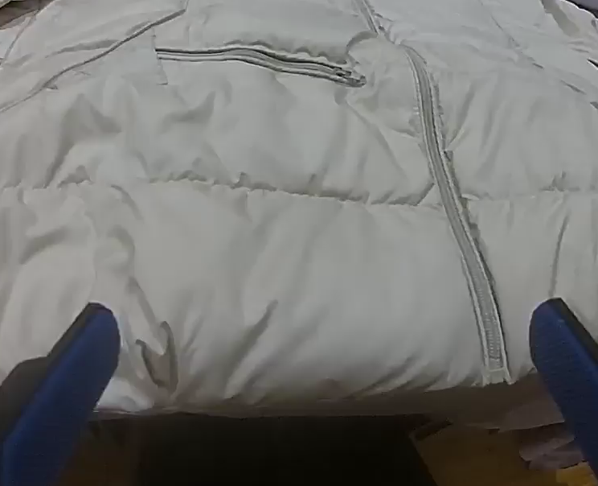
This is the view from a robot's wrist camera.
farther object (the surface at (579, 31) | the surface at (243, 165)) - the surface at (579, 31)
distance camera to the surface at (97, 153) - 0.217m
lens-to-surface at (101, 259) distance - 0.188m
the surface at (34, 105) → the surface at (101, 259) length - 0.091m
